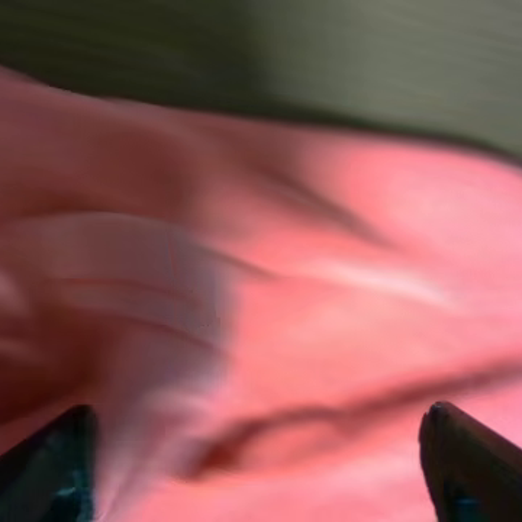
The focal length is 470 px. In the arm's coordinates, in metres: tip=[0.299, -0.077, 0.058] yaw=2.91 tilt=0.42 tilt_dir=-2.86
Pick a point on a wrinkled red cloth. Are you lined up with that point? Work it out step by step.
Wrinkled red cloth: pixel (448, 248)
Going straight down, the gripper lands at: (185, 316)
Error right in the image: about 0.110 m
Error up in the image: about 0.015 m
Image right, in the arm's axes = (cos(yaw), sin(yaw)) = (cos(2.91), sin(2.91)) = (-0.973, 0.230)
Image up, in the arm's axes = (-sin(yaw), cos(yaw)) = (-0.230, -0.973)
Move = error right * image right + error up * image up = 0.110 * (-0.973, 0.230) + 0.015 * (-0.230, -0.973) = (-0.110, 0.011) m
Target = tip + move = (0.299, -0.077) + (-0.110, 0.011) = (0.189, -0.066) m
Distance to move = sqrt((-0.110)^2 + 0.011^2) = 0.111 m
Lined up (within 0.02 m)? 0.111 >= 0.02, so no
